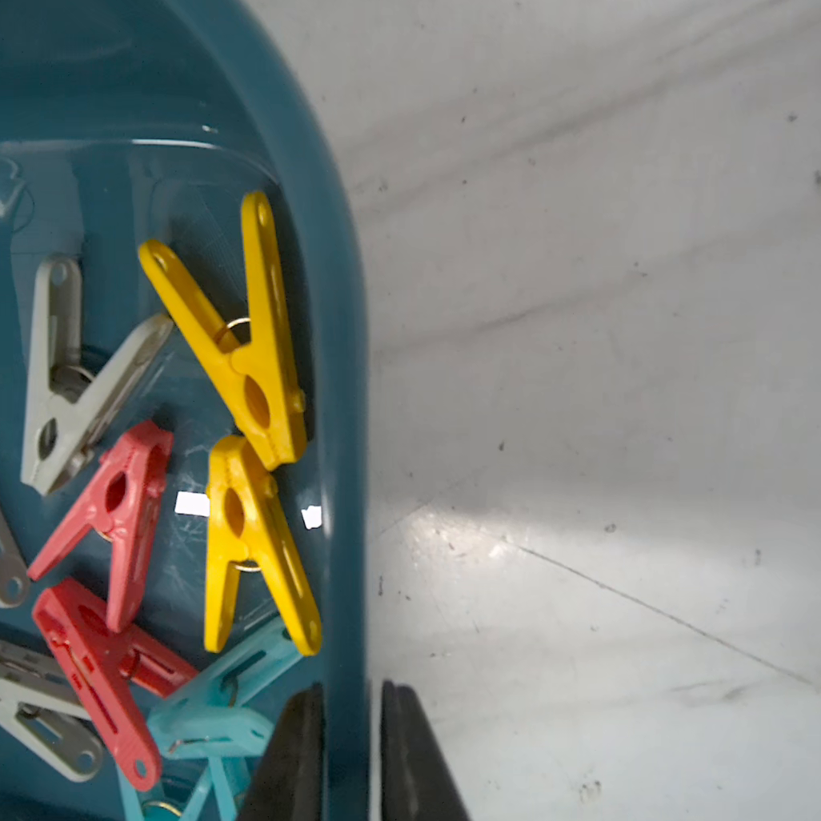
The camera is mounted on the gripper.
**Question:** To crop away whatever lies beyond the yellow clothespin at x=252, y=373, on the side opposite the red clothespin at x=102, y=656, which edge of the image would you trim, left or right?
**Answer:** Right.

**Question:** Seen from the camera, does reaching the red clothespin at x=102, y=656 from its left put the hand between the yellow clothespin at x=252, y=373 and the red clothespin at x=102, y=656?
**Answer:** No.

